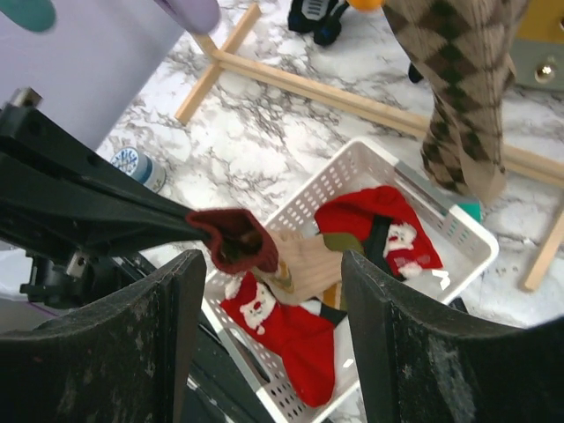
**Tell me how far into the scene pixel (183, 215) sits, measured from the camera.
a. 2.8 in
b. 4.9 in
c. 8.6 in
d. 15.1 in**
c

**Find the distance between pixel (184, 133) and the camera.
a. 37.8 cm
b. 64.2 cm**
b

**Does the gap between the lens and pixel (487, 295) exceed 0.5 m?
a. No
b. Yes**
a

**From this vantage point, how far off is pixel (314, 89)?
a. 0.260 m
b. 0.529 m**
b

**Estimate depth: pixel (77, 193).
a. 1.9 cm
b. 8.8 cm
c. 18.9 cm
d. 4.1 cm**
c

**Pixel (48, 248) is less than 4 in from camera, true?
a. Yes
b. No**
b

